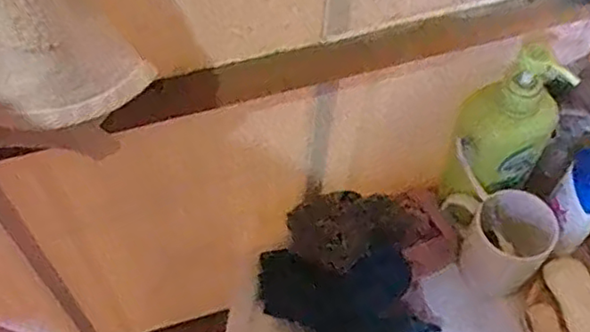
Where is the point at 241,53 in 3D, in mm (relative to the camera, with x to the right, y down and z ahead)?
(-42, -86, 503)

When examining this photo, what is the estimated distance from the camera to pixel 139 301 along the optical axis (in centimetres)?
83.3

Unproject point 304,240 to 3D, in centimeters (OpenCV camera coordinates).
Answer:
(1.0, 8.2, 70.3)

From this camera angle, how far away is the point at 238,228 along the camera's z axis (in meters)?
0.755

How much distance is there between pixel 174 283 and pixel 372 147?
1.038ft

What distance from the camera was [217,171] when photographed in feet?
2.103

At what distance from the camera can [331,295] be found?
2.355 ft

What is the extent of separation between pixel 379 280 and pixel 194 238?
21.9 centimetres

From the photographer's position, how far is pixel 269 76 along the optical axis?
51.2cm

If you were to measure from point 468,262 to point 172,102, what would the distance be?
39.2 cm

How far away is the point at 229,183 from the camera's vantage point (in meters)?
0.672

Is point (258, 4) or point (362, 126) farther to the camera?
point (362, 126)

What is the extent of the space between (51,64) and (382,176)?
508mm

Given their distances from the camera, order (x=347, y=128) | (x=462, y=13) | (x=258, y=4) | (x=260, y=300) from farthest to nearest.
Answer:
(x=260, y=300), (x=347, y=128), (x=462, y=13), (x=258, y=4)

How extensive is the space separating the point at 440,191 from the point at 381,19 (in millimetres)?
281

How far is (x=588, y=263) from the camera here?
0.715 meters

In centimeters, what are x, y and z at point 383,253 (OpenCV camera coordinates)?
(9.9, 9.7, 71.3)

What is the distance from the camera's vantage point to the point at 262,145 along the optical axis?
24.57 inches

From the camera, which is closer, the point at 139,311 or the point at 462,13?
the point at 462,13

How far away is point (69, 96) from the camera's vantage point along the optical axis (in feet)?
1.186

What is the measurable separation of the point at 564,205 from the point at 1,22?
0.536 m

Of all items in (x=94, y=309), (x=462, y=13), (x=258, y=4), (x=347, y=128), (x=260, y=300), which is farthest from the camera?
(x=94, y=309)

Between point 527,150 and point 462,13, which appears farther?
point 527,150
